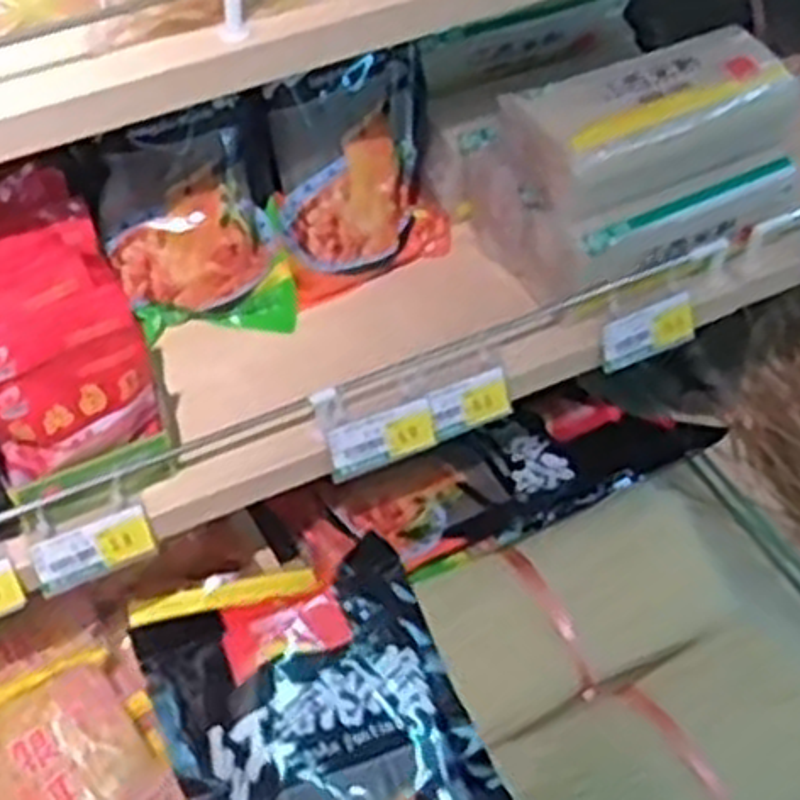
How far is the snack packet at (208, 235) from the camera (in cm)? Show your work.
Edge pixels: (218, 100), (265, 332)
Actual size ≈ 17.4 cm
Apparent size = √((265 − 218)² + (332 − 100)²) = 237 px
Focal length ≈ 1180 px
Depth = focal length × actual size / apparent size = 1180 × 17.4 / 237 = 86.6 cm
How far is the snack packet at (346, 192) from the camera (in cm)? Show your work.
Edge pixels: (336, 63), (373, 279)
Actual size ≈ 16.6 cm
Apparent size = √((373 − 336)² + (279 − 63)²) = 219 px
Depth = focal length × actual size / apparent size = 1180 × 16.6 / 219 = 89.4 cm
